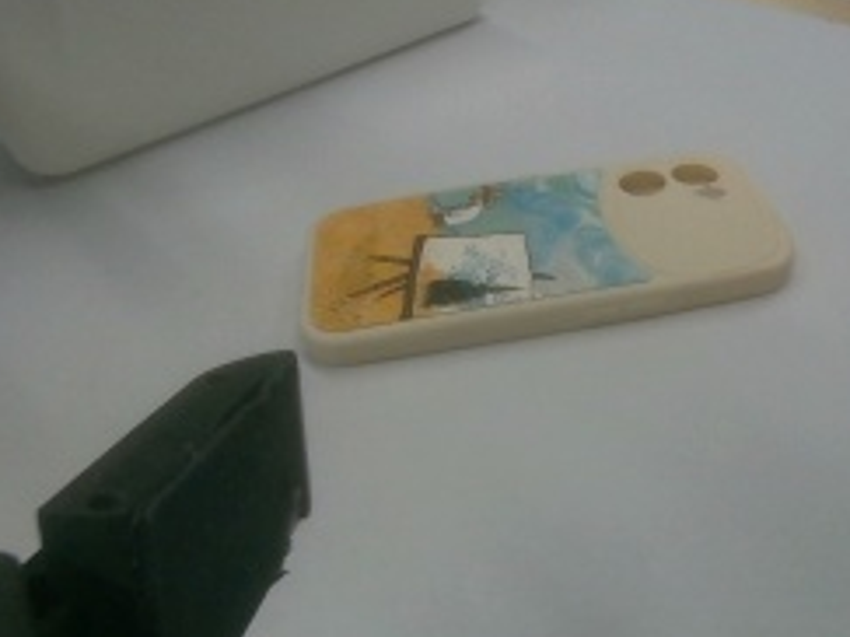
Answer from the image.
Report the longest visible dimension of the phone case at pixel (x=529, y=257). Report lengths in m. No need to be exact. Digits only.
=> 0.17
